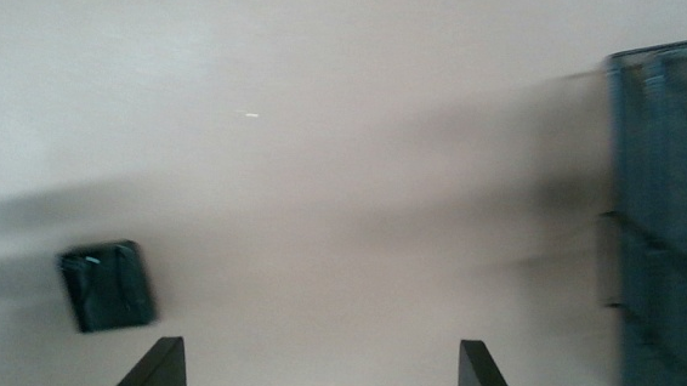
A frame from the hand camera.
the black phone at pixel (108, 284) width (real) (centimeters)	7.7
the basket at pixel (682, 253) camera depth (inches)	12.5
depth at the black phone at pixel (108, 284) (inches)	17.1
